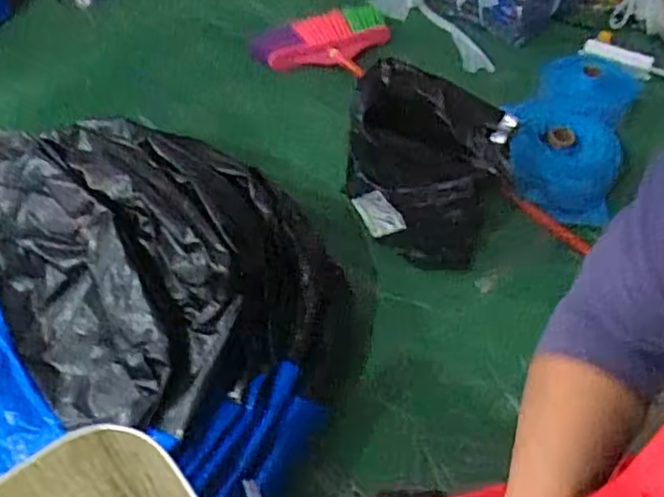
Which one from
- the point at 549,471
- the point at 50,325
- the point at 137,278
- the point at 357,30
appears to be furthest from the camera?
the point at 357,30

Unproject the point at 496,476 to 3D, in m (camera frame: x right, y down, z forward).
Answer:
(0.234, 0.325, 0.928)

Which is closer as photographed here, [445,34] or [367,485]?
[367,485]

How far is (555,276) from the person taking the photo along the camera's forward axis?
1.268 m

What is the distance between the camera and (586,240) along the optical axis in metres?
1.279

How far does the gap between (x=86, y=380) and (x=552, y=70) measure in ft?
3.908

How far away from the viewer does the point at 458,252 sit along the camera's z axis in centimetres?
119.1

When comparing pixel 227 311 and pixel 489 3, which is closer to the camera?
pixel 227 311

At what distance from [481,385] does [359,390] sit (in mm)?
192

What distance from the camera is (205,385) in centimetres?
82.0

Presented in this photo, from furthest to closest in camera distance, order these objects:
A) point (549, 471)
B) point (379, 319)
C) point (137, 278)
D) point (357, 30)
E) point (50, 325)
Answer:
point (357, 30) > point (379, 319) > point (50, 325) > point (137, 278) > point (549, 471)

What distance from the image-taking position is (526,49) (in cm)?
182.8

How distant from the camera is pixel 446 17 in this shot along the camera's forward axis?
181.7cm

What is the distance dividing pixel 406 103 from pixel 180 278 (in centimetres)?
40.7

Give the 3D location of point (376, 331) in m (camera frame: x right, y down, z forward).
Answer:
(0.070, 0.131, 1.034)

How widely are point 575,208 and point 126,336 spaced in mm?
865

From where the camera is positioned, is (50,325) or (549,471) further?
(50,325)

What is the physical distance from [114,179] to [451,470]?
2.044 ft

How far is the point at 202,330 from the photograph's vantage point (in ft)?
2.734

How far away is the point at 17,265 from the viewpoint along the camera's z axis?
94.2 centimetres

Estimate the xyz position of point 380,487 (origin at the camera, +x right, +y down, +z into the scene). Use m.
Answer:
(0.066, 0.330, 0.899)

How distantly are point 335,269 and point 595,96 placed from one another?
2.595ft

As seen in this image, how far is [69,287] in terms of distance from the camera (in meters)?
0.912
